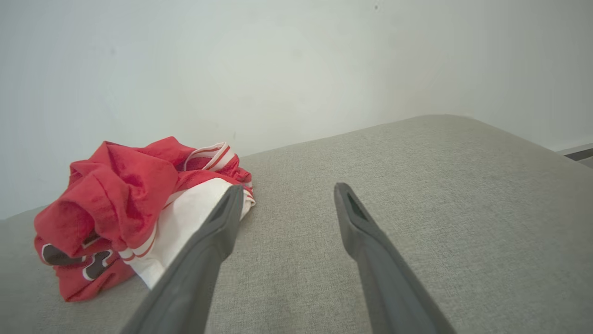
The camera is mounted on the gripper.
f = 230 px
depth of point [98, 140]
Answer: Maybe 56.1 centimetres.
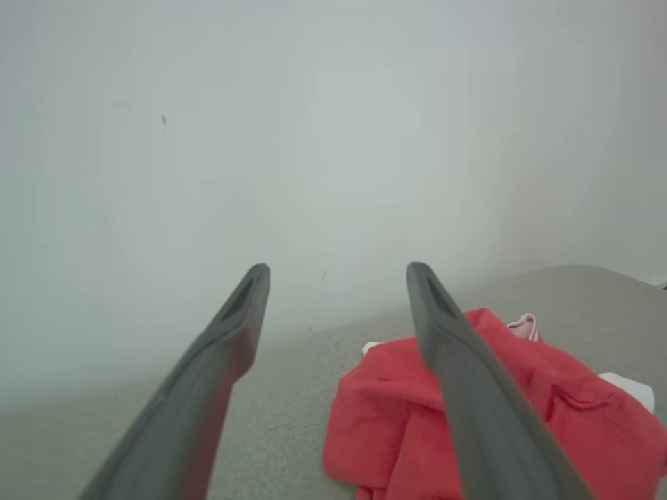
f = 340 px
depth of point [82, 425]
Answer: Maybe 26.1 centimetres.
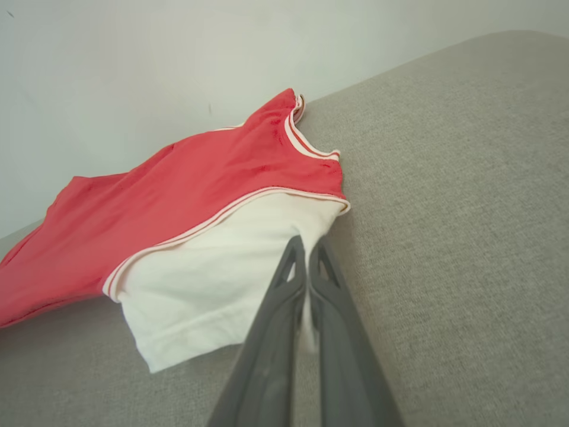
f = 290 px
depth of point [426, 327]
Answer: Maybe 13.7 centimetres.
